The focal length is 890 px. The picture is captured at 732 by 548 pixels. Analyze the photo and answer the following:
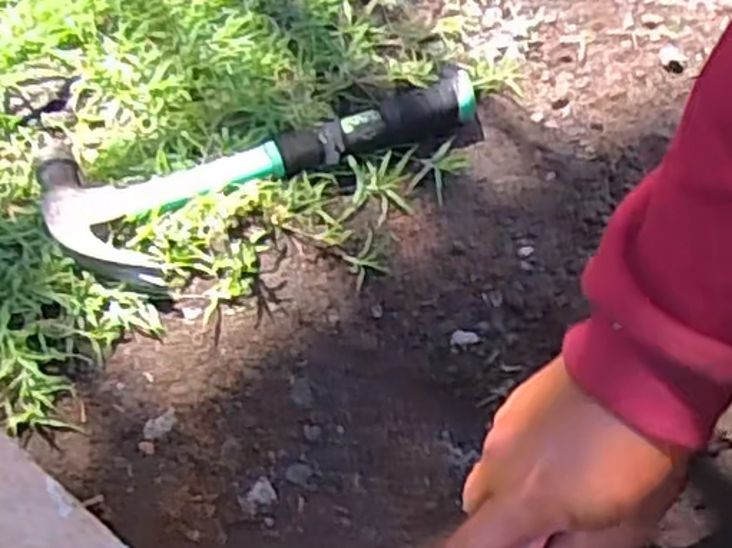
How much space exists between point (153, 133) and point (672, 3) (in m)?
0.454

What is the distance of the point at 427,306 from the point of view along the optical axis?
58.7 centimetres

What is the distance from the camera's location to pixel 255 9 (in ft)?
2.282

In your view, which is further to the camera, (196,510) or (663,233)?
(196,510)

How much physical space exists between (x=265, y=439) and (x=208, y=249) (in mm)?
134

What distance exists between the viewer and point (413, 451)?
1.774 feet

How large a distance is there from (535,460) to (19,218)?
1.289 feet

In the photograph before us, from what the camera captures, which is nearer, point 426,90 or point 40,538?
point 40,538

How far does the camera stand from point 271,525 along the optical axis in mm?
512

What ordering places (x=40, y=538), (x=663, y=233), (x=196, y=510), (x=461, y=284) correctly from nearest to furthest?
(x=663, y=233)
(x=40, y=538)
(x=196, y=510)
(x=461, y=284)

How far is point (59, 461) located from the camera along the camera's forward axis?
0.526m

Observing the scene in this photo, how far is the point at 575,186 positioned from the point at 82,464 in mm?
384

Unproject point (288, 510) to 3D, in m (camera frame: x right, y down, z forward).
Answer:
(-0.045, 0.138, 0.517)

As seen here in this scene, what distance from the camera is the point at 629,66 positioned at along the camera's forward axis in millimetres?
721

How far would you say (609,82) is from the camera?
2.322 ft

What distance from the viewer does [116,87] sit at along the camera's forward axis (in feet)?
2.134

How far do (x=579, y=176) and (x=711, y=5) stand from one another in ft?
0.806

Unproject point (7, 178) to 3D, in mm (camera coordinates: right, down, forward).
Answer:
(-244, -65, 608)

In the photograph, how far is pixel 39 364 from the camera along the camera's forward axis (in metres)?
0.543

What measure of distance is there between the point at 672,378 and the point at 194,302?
32.7cm

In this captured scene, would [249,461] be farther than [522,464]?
Yes

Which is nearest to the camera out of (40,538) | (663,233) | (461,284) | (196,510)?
(663,233)

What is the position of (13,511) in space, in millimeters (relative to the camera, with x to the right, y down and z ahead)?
(-174, 118, 440)
